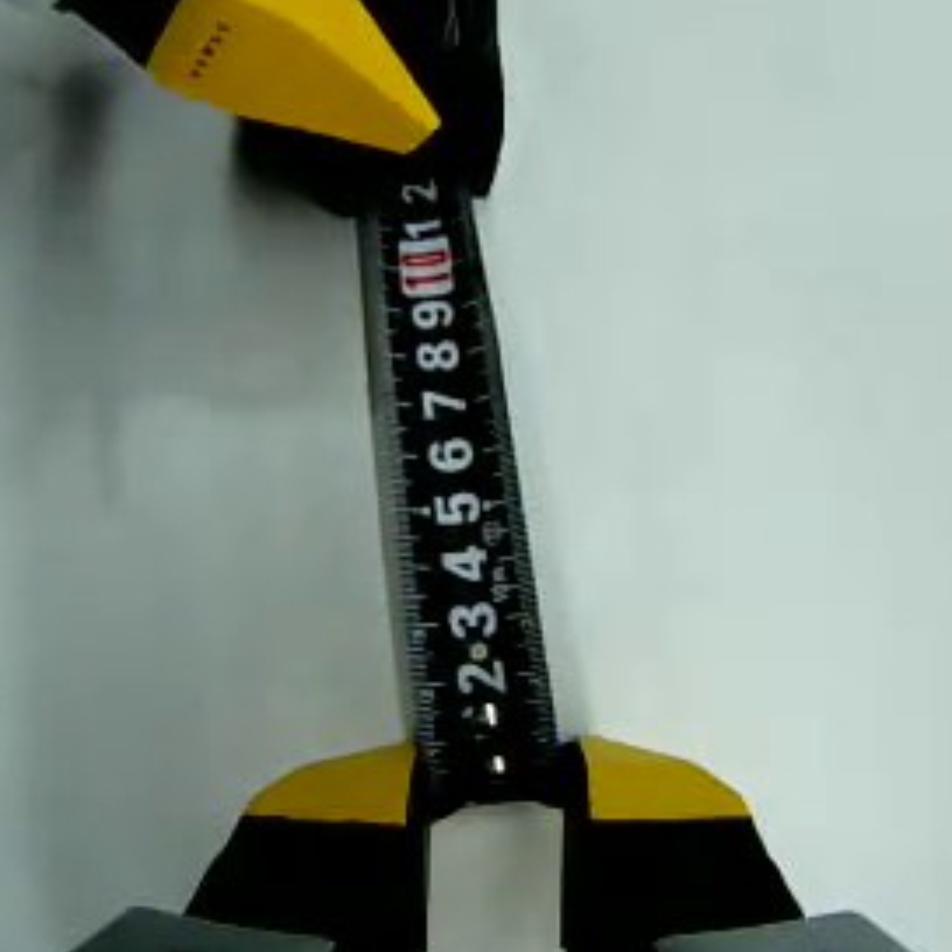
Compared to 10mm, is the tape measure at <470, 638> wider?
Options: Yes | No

Yes

